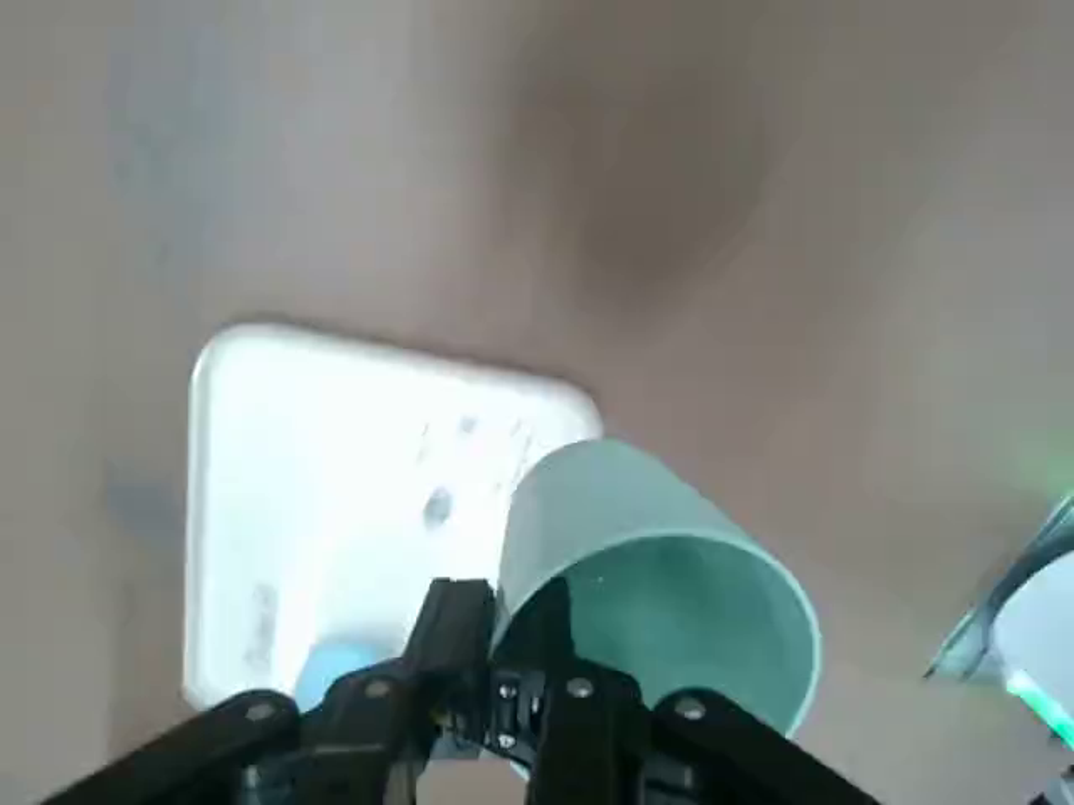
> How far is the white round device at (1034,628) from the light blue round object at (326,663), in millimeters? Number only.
525
